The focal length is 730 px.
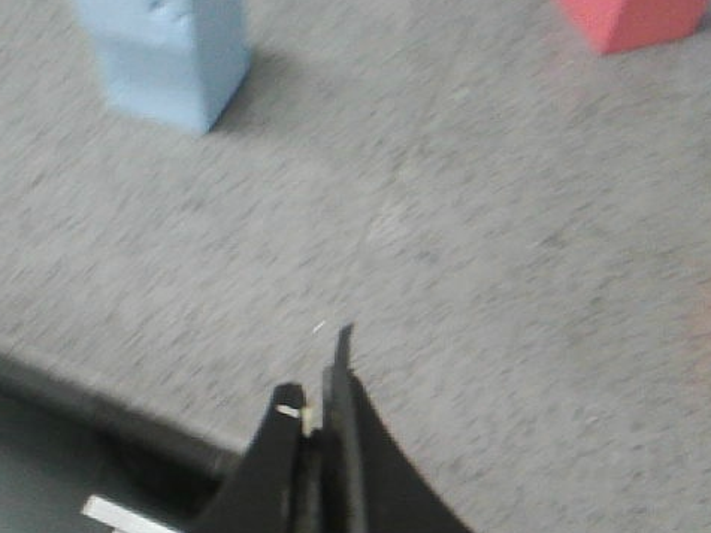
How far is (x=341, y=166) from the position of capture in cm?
37.9

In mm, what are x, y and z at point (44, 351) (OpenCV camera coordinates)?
(-131, 36, 305)

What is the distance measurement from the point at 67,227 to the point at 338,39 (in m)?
0.199

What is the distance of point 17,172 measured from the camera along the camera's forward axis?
1.193 ft

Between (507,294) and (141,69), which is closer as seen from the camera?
(507,294)

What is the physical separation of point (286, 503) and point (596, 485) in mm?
236

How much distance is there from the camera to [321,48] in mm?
436

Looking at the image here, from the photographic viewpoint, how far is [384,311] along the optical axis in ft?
1.074

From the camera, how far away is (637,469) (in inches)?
11.50

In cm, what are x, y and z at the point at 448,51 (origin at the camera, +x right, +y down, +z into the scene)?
(5.5, -12.8, 43.9)

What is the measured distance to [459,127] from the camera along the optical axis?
1.313 ft

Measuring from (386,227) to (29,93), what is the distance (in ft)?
0.708

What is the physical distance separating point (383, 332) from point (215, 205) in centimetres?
10.6

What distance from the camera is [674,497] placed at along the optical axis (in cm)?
28.7

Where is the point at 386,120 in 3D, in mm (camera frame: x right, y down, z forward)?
(17, -80, 401)

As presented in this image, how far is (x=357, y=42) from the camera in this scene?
0.440 metres

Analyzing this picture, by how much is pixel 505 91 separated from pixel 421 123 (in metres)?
0.056

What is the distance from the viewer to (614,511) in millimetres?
282

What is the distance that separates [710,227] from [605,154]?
62mm

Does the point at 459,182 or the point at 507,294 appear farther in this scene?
the point at 459,182

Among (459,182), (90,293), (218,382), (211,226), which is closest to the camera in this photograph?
(218,382)

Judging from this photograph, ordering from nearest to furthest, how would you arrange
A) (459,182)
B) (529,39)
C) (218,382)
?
(218,382), (459,182), (529,39)

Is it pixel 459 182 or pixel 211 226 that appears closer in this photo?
pixel 211 226
